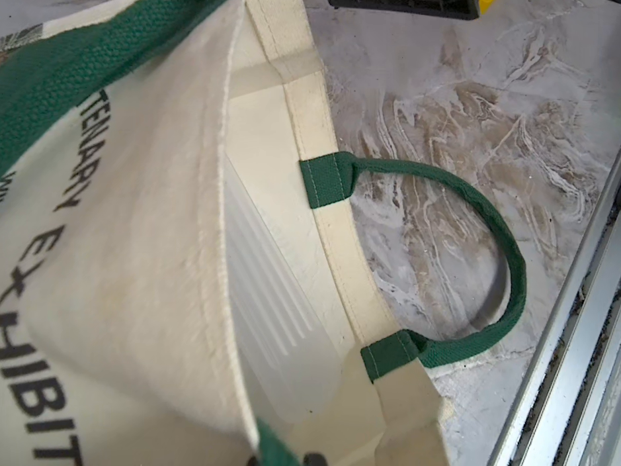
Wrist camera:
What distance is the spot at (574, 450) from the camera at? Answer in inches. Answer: The camera is 14.3 inches from the spot at (574, 450).
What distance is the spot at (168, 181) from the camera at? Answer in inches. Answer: The camera is 4.3 inches from the spot at (168, 181).
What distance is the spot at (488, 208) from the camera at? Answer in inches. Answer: The camera is 16.1 inches from the spot at (488, 208).
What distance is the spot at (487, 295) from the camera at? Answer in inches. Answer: The camera is 15.5 inches from the spot at (487, 295).
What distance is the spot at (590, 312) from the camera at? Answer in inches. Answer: The camera is 16.1 inches from the spot at (590, 312).
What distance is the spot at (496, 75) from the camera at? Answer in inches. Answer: The camera is 18.8 inches from the spot at (496, 75).
